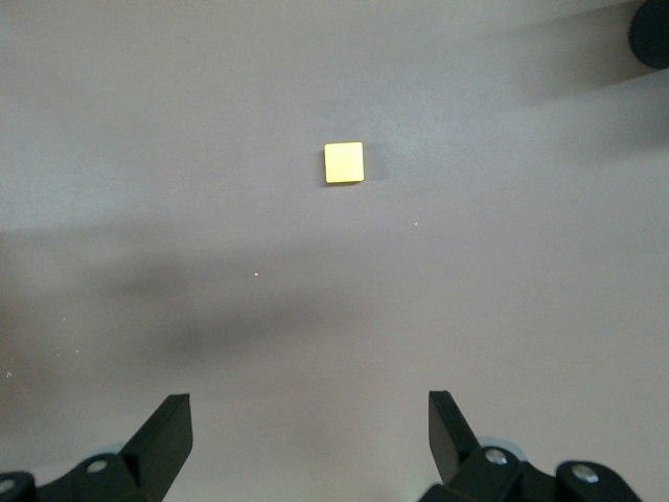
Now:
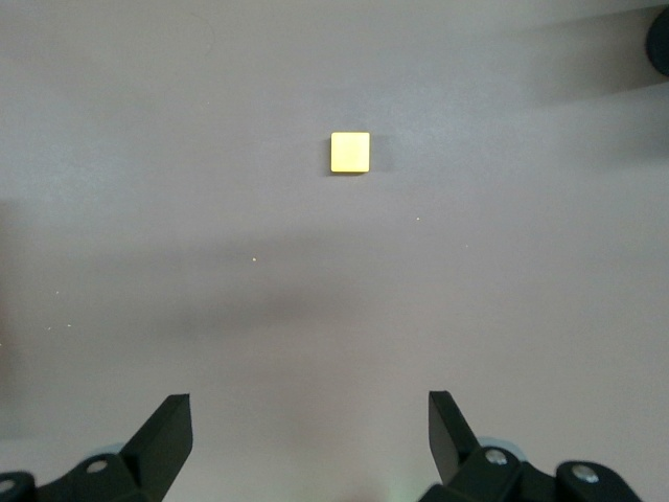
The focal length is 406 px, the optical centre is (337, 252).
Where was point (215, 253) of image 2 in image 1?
[218, 270]
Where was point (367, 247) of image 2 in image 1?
[367, 255]
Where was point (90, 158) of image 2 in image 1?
[89, 184]
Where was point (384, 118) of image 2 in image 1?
[375, 127]
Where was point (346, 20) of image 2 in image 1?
[332, 33]
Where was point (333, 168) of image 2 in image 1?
[329, 179]
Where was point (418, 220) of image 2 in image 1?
[416, 225]
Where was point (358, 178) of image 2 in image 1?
[353, 187]
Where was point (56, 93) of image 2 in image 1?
[54, 123]
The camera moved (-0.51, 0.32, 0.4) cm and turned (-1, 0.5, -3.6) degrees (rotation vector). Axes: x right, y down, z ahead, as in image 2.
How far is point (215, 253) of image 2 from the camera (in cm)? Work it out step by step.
Same point in image 1: (218, 270)
Lens distortion: small
Corrected for the turn = (218, 270) rotated by (1, -0.5, 3.6) degrees = (214, 255)
Shift in y = 255 - 253 = 2 px, too small to triangulate
Estimated depth ≈ 60.1 cm
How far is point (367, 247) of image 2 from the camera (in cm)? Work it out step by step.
Same point in image 1: (367, 255)
Lens distortion: small
Corrected for the turn = (367, 255) rotated by (1, -0.5, 3.6) degrees = (363, 250)
Shift in x = 363 - 367 = -4 px, too small to triangulate
Estimated depth ≈ 59.4 cm
